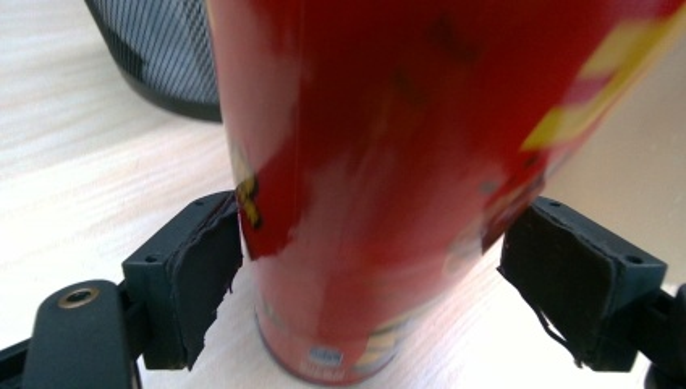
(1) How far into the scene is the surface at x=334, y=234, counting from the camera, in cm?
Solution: about 6.0 centimetres
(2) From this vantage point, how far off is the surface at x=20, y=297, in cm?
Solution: about 14.7 centimetres
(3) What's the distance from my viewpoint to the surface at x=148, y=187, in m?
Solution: about 0.189 metres
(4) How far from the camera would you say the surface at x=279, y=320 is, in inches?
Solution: about 3.8 inches
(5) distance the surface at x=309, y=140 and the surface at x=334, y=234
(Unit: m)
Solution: about 0.019 metres
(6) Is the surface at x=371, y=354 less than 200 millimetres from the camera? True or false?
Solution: true
